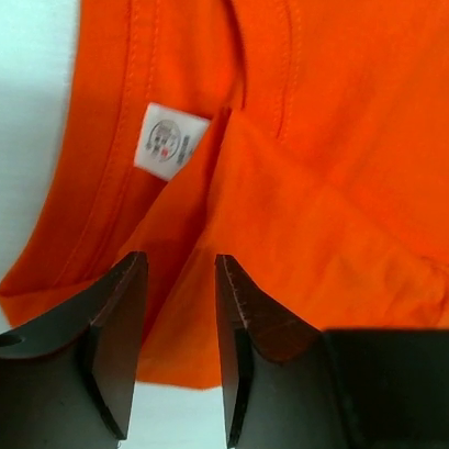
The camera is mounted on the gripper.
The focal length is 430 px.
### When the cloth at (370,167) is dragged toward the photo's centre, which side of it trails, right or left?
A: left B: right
B

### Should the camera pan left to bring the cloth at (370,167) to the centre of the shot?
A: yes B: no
B

